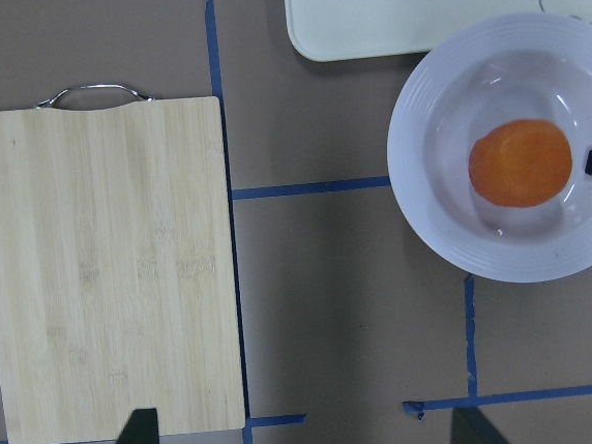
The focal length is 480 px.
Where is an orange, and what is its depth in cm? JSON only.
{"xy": [520, 168], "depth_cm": 39.3}
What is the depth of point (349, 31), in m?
0.462
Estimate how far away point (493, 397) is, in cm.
50.4
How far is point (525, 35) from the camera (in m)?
0.401
